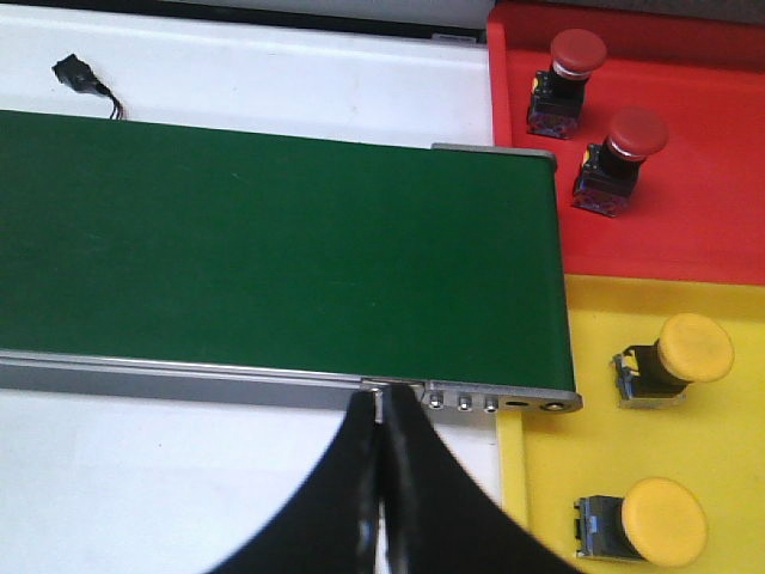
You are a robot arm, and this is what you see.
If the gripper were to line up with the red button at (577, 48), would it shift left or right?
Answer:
The answer is right.
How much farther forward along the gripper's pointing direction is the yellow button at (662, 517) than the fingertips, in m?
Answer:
Close to 0.113 m.
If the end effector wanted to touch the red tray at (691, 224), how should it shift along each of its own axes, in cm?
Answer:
It's 22.3 cm right, 4.8 cm down and 32.2 cm forward.
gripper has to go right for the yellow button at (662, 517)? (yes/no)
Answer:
Yes
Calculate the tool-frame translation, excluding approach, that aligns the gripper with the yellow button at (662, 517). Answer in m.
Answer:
Go 0.123 m right and 0.124 m down.
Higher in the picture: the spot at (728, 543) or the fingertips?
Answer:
In the picture, the fingertips appear higher than the spot at (728, 543).
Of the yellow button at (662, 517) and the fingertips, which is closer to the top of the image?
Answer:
The fingertips are nearer the top of the image than the yellow button at (662, 517).
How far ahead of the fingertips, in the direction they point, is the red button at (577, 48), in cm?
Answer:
Estimated 33.3 cm.
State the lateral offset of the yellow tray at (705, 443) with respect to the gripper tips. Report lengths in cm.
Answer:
I'd say 19.3 cm right.
